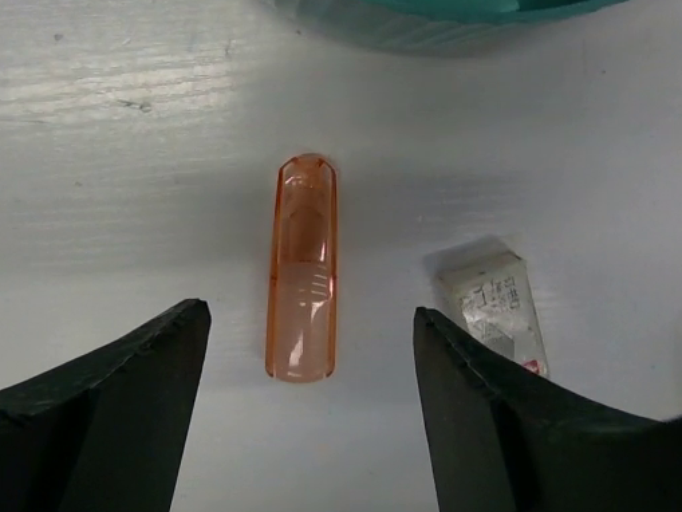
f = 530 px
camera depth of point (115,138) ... 179 mm.
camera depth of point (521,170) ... 199 mm.
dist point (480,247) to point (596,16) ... 91 mm.
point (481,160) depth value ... 196 mm.
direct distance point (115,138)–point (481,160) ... 131 mm.
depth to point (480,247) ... 206 mm.
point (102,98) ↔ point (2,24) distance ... 37 mm.
